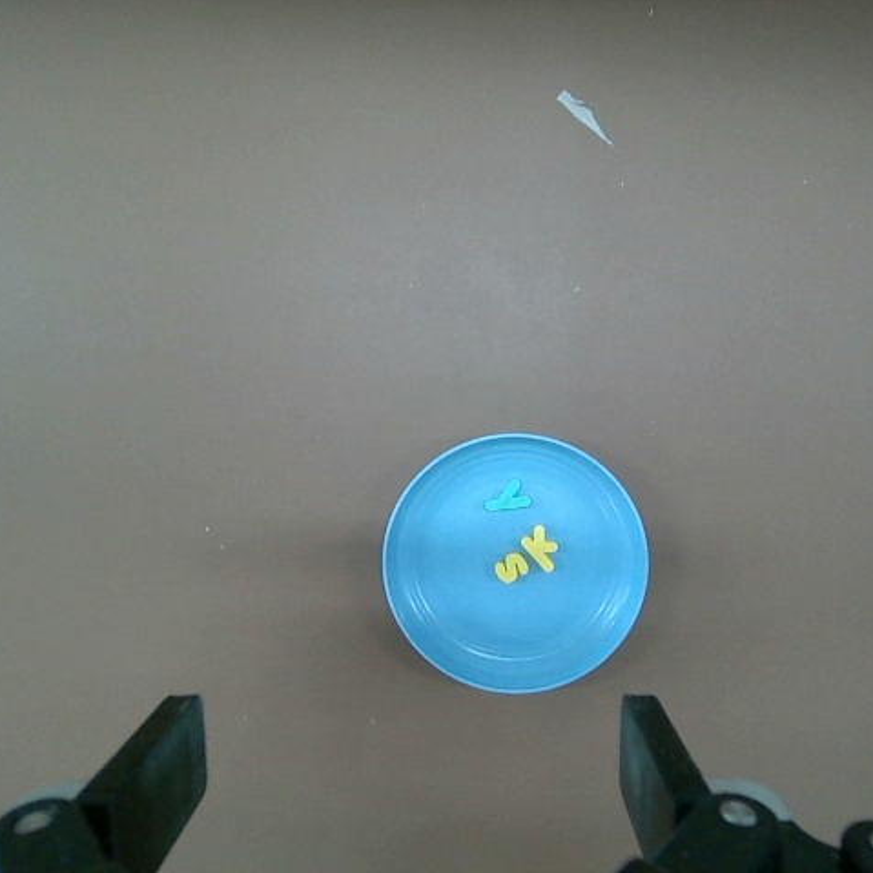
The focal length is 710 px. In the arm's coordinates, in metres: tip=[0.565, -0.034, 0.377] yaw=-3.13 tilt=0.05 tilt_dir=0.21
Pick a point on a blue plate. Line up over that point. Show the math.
Blue plate: pixel (516, 544)
Spot straight below the gripper: (472, 476)
Offset right in the picture ~ 0.033 m
Offset up in the picture ~ -0.052 m
Picture right, in the arm's axes = (cos(yaw), sin(yaw)) = (cos(-3.13), sin(-3.13)) = (-1.000, -0.012)
Picture up, in the arm's axes = (-sin(yaw), cos(yaw)) = (0.012, -1.000)
Move = offset right * picture right + offset up * picture up = 0.033 * (-1.000, -0.012) + (-0.052) * (0.012, -1.000) = (-0.034, 0.052) m
Target = tip + move = (0.565, -0.034) + (-0.034, 0.052) = (0.531, 0.018) m
Distance to move = sqrt((-0.034)**2 + 0.052**2) = 0.062 m
Lined up to begin with (within 0.02 m)? 0.062 >= 0.02, so no
